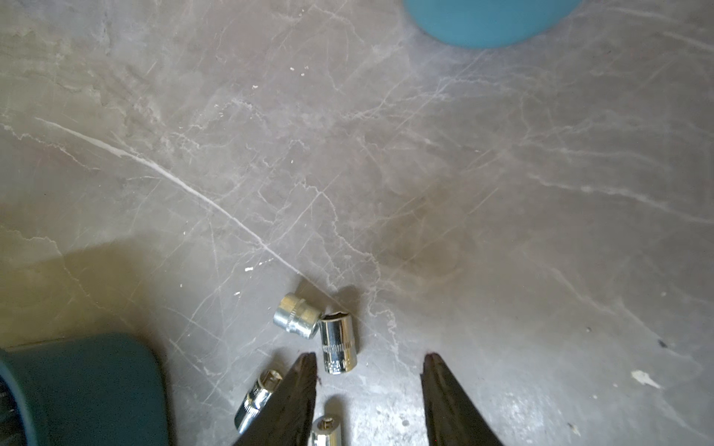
Measuring each object's horizontal distance from the right edge of the image, which is closer, the small chrome steel socket near (335,322) or the blue vase near (472,23)?
A: the blue vase
B: the small chrome steel socket
-> A
With the gripper at the image centre, which of its sides is more likely to bump the blue vase near (472,23), right or left?
A: left
B: right
-> B
